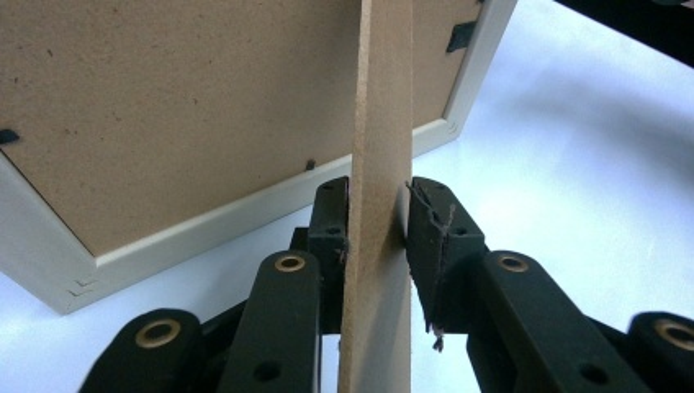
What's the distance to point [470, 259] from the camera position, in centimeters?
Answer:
Estimated at 7.7 cm.
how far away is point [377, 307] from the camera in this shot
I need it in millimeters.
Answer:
It's about 82 mm away.
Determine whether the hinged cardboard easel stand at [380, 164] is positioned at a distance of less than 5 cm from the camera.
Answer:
no
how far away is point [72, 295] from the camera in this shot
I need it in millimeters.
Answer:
It's 154 mm away.
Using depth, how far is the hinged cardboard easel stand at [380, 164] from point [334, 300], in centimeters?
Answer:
Straight line: 3.6 cm.
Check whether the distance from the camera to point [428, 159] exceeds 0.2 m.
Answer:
yes
